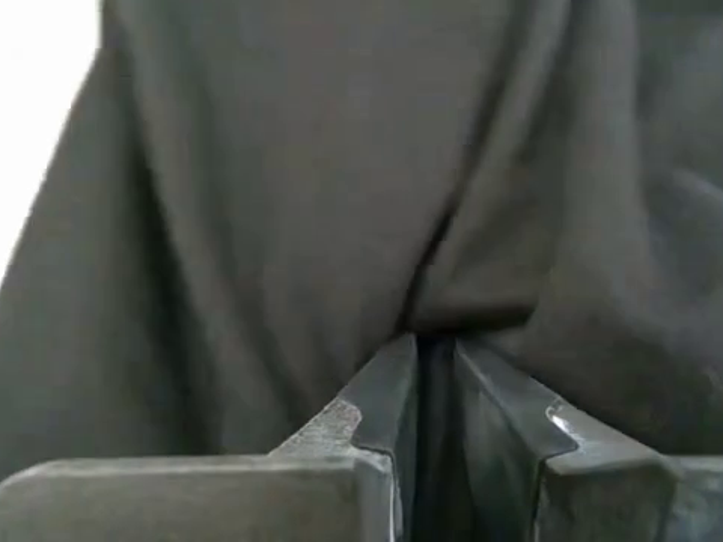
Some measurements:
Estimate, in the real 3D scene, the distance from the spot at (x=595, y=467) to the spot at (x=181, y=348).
~10.5 cm
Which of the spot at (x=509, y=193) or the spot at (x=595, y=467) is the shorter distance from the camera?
the spot at (x=595, y=467)
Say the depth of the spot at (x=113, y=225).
~13.2 cm
